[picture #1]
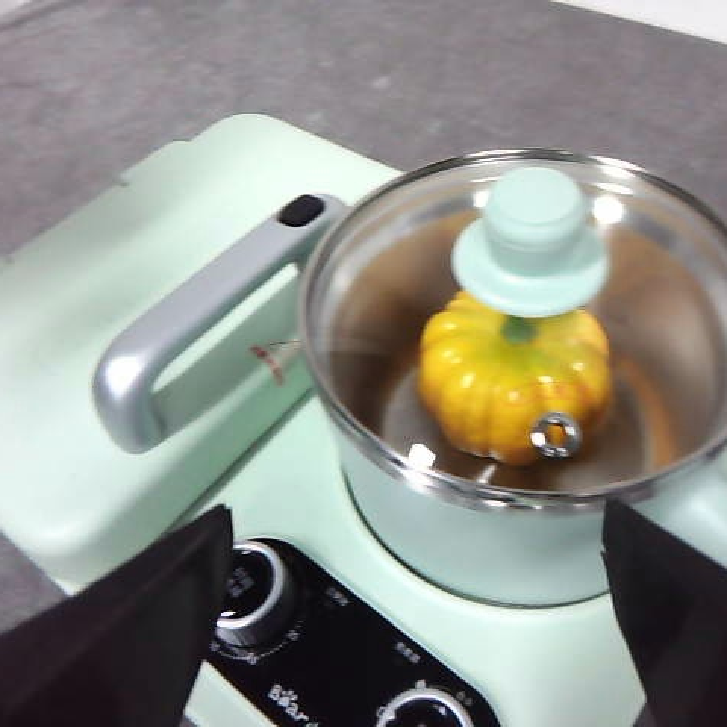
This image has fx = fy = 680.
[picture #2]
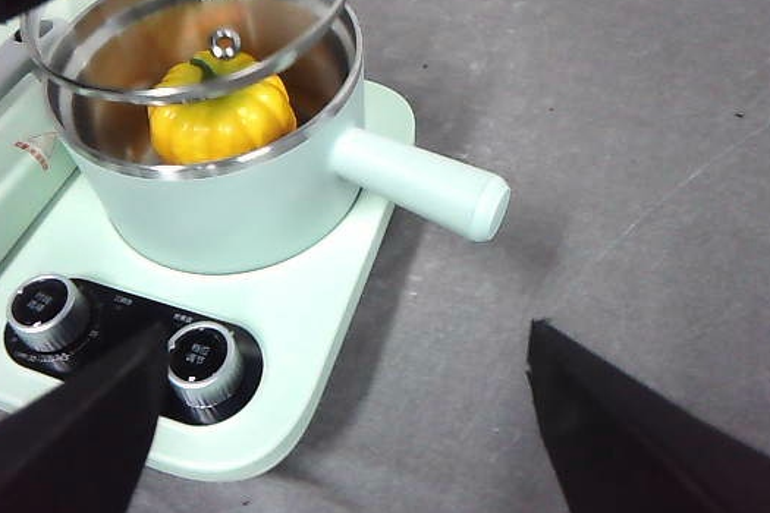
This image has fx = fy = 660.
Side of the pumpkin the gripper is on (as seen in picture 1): left
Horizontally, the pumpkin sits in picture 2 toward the left.
